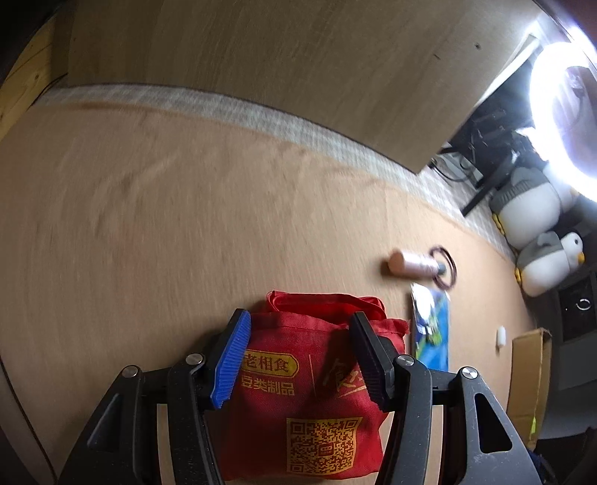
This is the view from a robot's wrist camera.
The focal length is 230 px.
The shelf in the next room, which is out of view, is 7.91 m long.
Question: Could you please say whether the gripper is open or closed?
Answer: It's open.

Question: Work out how far the spot at (372,230) is from the camera's viewpoint.
Answer: Approximately 19.3 cm.

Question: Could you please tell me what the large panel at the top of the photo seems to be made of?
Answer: It seems to be made of wood or a wood-look board.

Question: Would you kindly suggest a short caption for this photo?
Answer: Gripper reaching for a red bag

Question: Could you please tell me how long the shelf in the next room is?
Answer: 7.91 m

